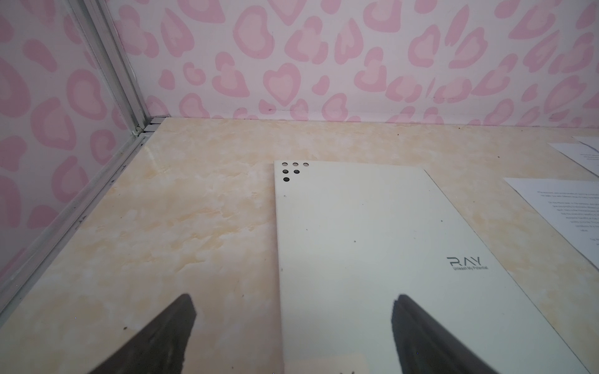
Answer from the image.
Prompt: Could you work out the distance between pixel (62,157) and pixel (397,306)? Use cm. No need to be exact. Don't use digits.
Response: forty-three centimetres

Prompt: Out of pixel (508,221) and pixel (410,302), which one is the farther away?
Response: pixel (508,221)

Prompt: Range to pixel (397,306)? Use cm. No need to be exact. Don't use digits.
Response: nine centimetres

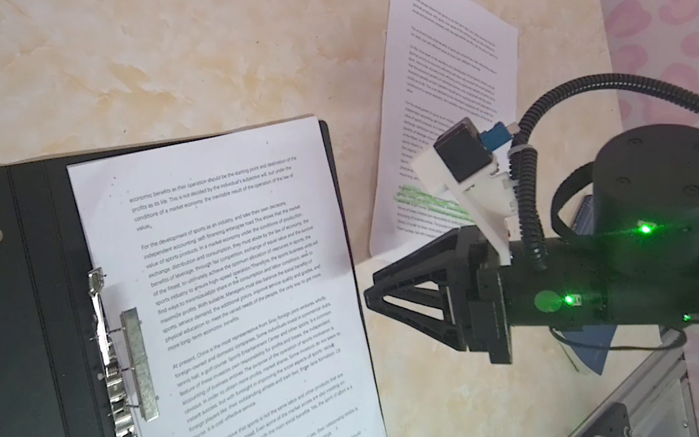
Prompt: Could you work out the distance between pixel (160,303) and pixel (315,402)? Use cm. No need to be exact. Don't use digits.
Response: sixteen centimetres

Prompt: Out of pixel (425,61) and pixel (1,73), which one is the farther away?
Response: pixel (425,61)

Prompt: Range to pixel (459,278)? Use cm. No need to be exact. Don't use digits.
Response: thirty-three centimetres

